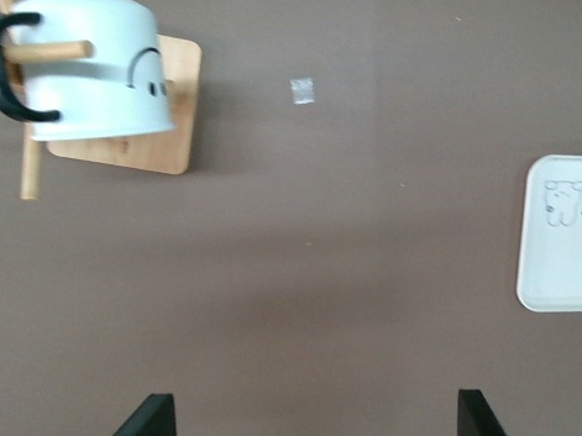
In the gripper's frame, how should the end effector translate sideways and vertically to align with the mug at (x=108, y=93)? You'd move 14.6 centimeters left and 13.2 centimeters up.
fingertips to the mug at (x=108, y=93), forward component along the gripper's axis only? Looks like 15.5 centimeters.
